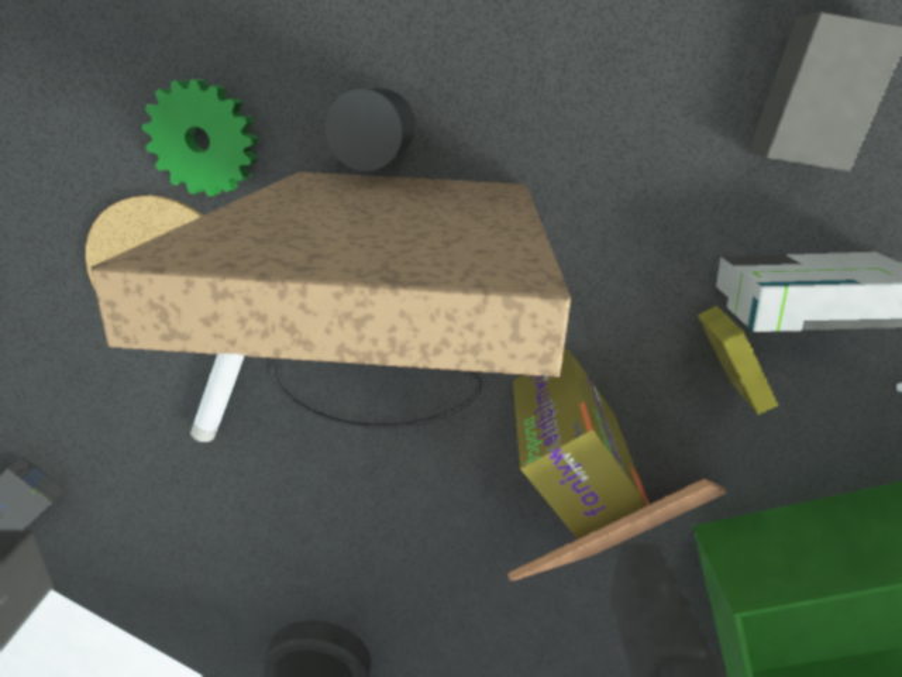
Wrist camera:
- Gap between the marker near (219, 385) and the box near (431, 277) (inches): 2.6
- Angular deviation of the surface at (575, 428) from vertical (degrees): 0
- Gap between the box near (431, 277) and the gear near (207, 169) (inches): 1.0
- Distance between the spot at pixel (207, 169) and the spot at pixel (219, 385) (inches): 5.3
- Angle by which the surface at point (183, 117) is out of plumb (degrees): 90
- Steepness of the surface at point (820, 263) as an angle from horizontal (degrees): 90
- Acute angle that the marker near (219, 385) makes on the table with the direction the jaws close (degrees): 64
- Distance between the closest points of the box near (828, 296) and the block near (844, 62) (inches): 1.9
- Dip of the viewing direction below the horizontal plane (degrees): 66
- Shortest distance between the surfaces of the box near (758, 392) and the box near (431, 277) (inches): 4.7
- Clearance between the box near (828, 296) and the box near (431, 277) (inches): 4.6
